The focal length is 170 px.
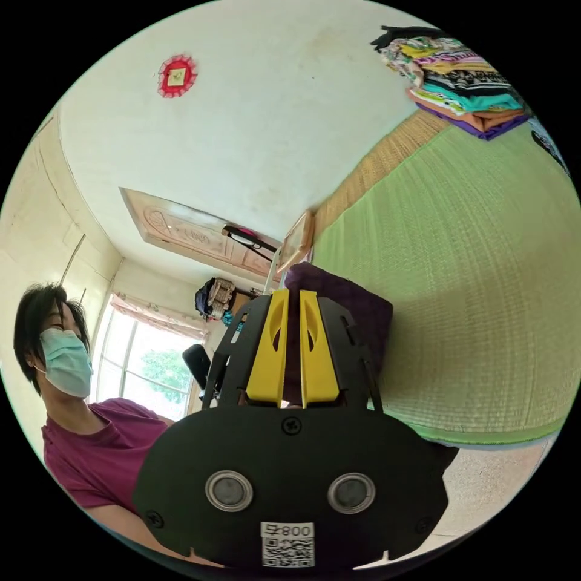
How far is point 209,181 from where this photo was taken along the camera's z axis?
1.097 m

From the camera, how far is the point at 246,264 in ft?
8.266

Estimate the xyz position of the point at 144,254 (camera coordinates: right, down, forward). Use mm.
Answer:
(-2969, -821, 2575)

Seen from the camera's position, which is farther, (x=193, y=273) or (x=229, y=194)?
(x=193, y=273)

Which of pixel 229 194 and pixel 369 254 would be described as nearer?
pixel 369 254

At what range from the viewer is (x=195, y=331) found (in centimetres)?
322.1

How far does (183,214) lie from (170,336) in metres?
2.892

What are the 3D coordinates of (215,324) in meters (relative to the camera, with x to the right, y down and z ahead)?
(-1.711, 0.631, 3.476)

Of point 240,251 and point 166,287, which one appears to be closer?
point 240,251

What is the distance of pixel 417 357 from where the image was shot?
30.8 centimetres

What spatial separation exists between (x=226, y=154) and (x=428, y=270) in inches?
51.39

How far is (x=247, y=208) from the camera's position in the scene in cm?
136.0

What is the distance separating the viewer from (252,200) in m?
1.256

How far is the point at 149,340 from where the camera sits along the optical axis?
116.88 inches

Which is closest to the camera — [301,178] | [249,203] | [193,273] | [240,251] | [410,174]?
[410,174]

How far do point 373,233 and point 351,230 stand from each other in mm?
155

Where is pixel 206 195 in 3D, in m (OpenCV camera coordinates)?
(-0.778, -0.893, 1.251)

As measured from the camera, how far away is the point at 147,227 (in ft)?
6.390

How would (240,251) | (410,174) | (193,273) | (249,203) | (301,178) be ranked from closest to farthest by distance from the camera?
(410,174), (301,178), (249,203), (240,251), (193,273)

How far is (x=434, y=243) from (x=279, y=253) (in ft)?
4.290

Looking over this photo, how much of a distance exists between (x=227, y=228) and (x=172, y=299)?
2.607 metres

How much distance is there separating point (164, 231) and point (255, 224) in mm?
1642

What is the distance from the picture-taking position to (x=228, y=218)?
5.020ft
